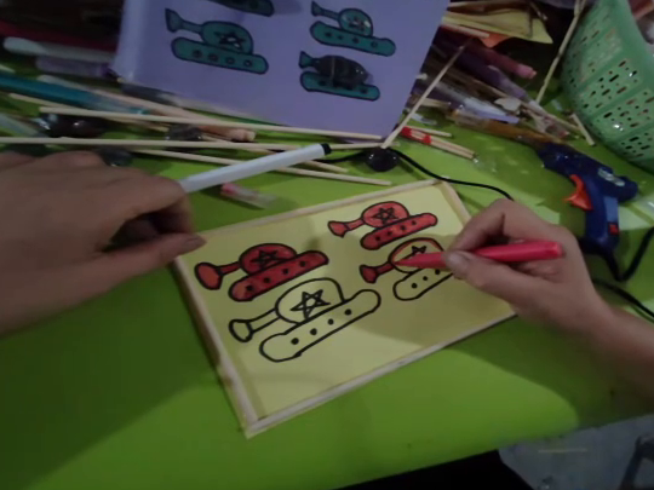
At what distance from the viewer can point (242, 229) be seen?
10.17 inches

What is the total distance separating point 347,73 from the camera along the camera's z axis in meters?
0.25

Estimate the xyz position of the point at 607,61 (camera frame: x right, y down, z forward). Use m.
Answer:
(0.226, -0.199, 0.249)

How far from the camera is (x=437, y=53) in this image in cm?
30.0

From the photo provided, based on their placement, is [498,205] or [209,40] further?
[209,40]

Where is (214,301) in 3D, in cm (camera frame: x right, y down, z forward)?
(-6.0, 4.0, 24.7)

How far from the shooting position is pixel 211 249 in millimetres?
254

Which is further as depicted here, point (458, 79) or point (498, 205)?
point (458, 79)

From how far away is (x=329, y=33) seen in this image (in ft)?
0.79

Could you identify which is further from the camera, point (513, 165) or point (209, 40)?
point (513, 165)

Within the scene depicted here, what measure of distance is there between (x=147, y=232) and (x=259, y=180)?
7.4 cm

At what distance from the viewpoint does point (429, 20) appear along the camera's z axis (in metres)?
0.24

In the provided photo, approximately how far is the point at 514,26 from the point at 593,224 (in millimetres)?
245

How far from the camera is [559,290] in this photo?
193 millimetres

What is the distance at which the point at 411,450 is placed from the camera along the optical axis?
0.24 meters

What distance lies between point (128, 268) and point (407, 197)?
17.3 centimetres

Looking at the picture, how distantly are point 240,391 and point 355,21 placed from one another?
306 mm

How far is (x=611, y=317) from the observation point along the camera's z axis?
20.6 cm

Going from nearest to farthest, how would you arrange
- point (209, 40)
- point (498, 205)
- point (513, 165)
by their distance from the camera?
point (498, 205) → point (209, 40) → point (513, 165)

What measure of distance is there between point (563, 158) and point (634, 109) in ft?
0.25

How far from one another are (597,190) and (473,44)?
0.681 ft

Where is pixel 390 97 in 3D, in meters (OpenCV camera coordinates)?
(0.046, -0.144, 0.264)

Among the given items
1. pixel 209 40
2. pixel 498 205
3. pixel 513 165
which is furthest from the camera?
pixel 513 165
